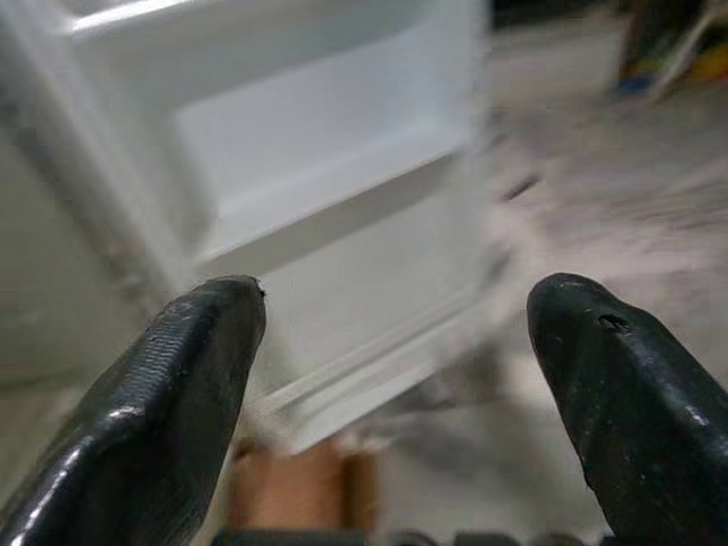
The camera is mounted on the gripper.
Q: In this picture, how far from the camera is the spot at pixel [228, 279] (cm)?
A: From the viewpoint of this photo, the spot at pixel [228, 279] is 9.2 centimetres away.
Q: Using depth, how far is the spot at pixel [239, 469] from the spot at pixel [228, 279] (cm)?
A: The distance separating the spot at pixel [239, 469] and the spot at pixel [228, 279] is roughly 64.5 centimetres.
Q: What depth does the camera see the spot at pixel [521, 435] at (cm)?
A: From the lens, the spot at pixel [521, 435] is about 89.3 centimetres away.
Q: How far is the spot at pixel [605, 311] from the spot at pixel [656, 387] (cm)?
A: As the crow flies, the spot at pixel [605, 311] to the spot at pixel [656, 387] is 1.8 centimetres.
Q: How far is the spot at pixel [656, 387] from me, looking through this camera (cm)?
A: Seen from the camera, the spot at pixel [656, 387] lies at a depth of 6.3 centimetres.
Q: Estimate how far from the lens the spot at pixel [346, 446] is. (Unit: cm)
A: The estimated depth of the spot at pixel [346, 446] from the camera is 89.5 centimetres.
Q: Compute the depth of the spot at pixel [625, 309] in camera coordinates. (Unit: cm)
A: The depth of the spot at pixel [625, 309] is 7.8 centimetres.
